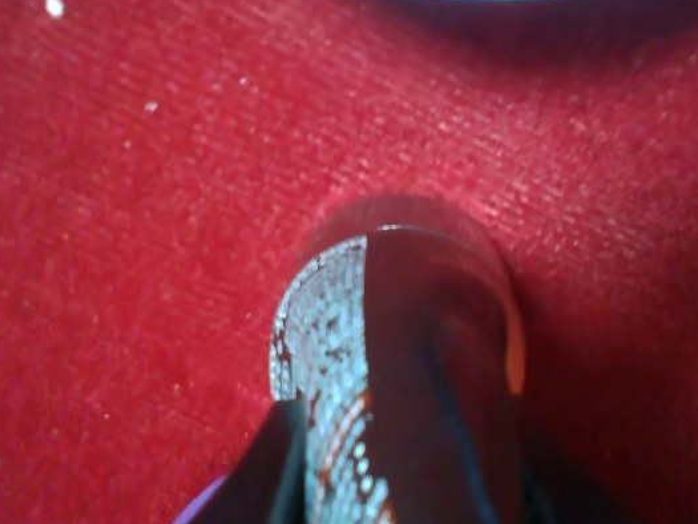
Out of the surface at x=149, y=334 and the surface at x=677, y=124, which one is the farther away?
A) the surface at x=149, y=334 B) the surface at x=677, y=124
A) the surface at x=149, y=334
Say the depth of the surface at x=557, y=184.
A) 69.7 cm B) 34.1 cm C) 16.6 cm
C) 16.6 cm
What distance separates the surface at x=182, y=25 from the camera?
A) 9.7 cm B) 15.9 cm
B) 15.9 cm
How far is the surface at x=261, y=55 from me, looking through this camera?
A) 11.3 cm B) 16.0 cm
B) 16.0 cm
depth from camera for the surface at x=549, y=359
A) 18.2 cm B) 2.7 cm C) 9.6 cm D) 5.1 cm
A) 18.2 cm
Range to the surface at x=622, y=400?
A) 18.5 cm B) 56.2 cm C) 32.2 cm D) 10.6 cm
A) 18.5 cm
